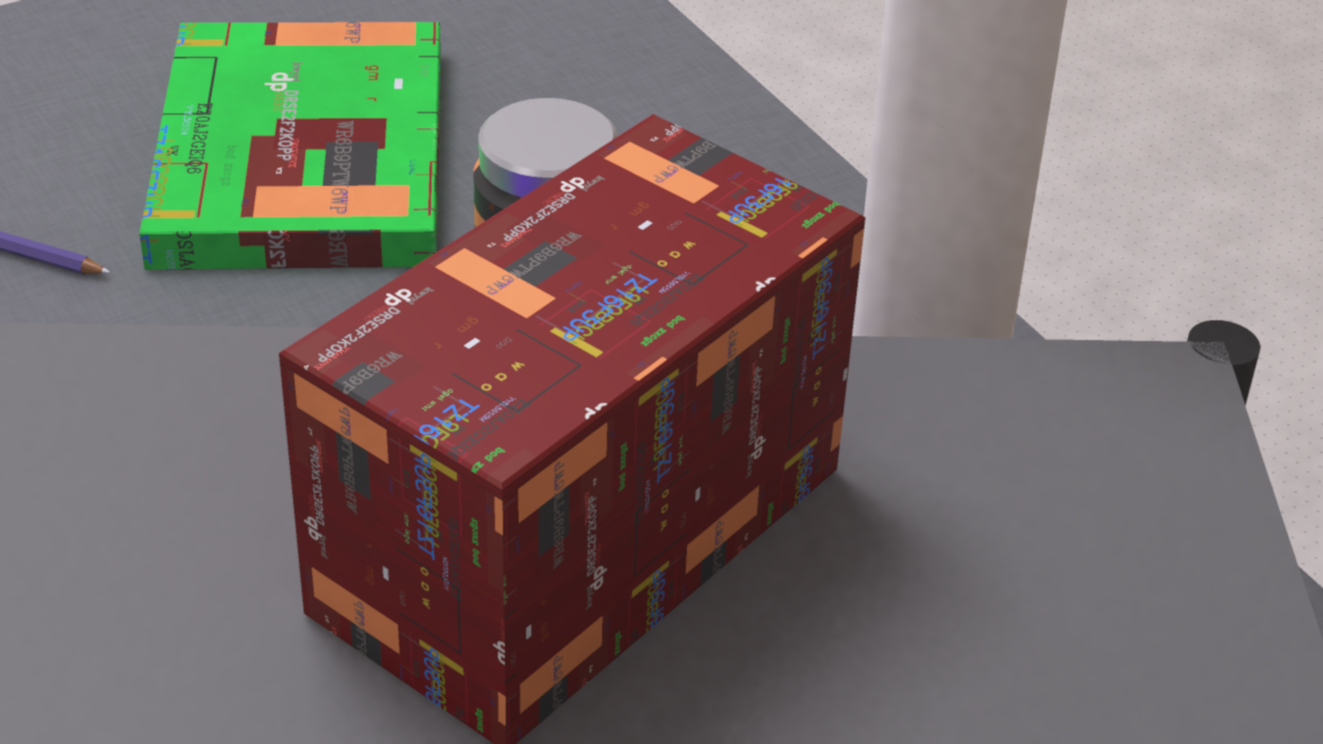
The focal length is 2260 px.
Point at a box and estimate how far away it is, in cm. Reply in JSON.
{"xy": [569, 420], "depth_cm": 44.8}
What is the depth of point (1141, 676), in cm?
50.7
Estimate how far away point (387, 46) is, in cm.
117.4
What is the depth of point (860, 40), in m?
2.526
